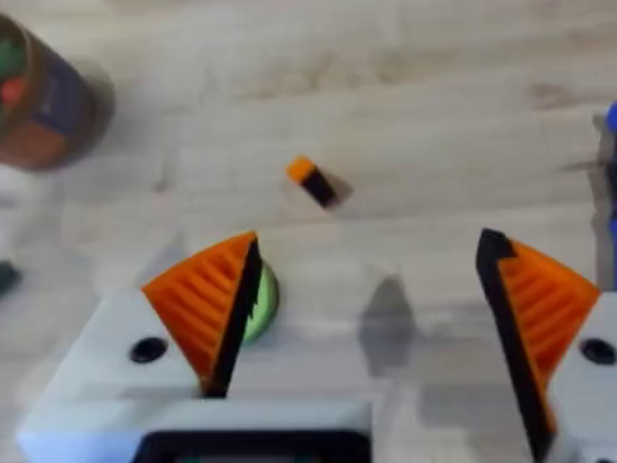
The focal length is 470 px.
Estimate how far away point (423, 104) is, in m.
0.445
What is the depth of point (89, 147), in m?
0.494
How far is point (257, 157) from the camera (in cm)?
46.0
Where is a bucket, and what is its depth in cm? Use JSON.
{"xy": [40, 126], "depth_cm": 43.3}
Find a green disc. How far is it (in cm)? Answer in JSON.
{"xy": [269, 296], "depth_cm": 40.8}
